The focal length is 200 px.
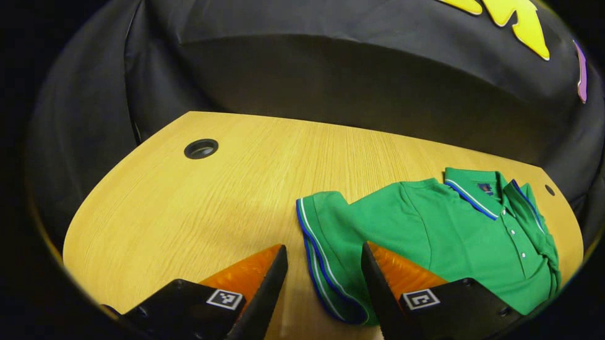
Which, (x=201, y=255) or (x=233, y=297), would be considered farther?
(x=201, y=255)

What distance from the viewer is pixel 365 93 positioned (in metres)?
0.304

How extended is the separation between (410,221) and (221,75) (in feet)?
1.353

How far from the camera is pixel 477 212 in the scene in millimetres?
182

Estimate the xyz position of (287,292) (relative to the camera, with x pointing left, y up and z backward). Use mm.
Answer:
(16, -112, -131)

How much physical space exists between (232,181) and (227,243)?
91 millimetres

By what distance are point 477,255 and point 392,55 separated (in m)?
0.341

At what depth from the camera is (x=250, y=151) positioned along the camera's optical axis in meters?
0.279

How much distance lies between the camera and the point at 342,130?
0.344 metres

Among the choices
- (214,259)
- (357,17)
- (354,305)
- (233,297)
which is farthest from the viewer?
(357,17)

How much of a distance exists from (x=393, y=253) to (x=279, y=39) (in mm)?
359

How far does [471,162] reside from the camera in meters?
0.292

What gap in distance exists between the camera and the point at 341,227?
0.171m

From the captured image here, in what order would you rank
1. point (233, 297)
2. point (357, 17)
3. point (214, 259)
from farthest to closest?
point (357, 17) > point (214, 259) > point (233, 297)

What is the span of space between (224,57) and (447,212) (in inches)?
18.01

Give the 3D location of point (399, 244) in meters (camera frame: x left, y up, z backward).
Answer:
(-0.089, -0.081, -0.157)

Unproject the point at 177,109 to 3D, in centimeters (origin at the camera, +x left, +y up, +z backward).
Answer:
(32.1, 16.6, -40.1)

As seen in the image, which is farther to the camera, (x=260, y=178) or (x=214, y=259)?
(x=260, y=178)

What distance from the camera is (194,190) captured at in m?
0.210

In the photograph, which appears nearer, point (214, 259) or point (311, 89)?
point (214, 259)

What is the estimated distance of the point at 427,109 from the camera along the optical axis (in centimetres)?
29.3

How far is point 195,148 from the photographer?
27.4cm

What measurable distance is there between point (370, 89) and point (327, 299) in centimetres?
33.6
